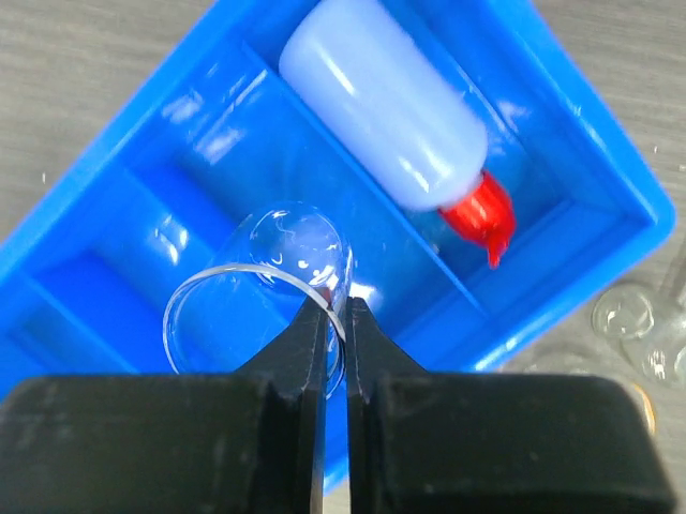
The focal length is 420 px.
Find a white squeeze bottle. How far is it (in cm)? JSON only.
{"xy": [348, 61], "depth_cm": 18.9}
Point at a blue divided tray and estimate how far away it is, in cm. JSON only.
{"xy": [215, 141], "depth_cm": 25.4}
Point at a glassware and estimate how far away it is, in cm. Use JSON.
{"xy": [220, 315], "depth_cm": 28.1}
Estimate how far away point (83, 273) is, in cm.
24.9
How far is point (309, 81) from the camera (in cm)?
19.5
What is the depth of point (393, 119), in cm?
19.6
